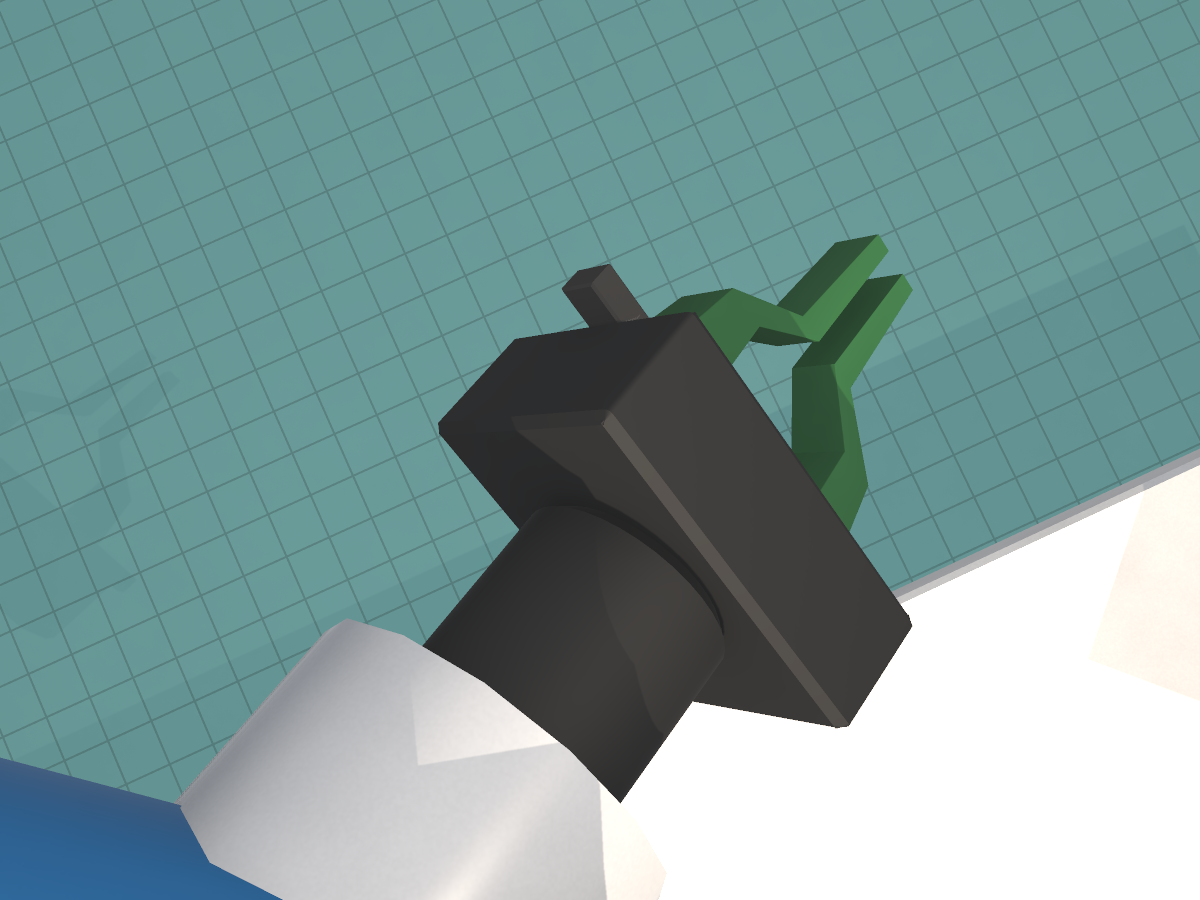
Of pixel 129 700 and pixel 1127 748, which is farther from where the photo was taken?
pixel 129 700

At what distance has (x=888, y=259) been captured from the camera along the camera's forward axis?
114.0cm

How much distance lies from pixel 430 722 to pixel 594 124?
3.263ft

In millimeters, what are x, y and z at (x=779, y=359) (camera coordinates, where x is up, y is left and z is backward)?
(72, -143, -1132)

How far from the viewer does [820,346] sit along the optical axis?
11.32 inches

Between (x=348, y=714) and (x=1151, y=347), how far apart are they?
1049mm

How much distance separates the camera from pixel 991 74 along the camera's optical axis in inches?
45.44

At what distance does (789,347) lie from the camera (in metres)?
1.133

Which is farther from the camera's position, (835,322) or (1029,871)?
(1029,871)

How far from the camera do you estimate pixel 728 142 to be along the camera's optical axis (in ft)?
3.770

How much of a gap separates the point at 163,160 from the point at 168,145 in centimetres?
1.3

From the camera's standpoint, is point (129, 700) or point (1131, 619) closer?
point (1131, 619)

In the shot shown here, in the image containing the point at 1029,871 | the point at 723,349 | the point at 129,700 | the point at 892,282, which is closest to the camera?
the point at 723,349

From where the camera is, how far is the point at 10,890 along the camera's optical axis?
182mm

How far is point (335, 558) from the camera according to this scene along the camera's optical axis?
1118 millimetres

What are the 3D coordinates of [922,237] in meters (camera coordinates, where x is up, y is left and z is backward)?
(0.170, -0.258, -1.142)

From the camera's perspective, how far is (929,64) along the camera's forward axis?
1.155m

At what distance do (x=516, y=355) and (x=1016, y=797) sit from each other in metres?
0.247

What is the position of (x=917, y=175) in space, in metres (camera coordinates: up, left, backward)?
(0.221, -0.255, -1.146)

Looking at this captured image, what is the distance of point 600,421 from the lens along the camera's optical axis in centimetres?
22.1

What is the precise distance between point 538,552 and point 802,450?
7.3 centimetres

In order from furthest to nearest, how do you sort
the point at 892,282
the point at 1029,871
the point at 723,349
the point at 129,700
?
1. the point at 129,700
2. the point at 1029,871
3. the point at 892,282
4. the point at 723,349

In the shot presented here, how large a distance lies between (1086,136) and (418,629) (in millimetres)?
664
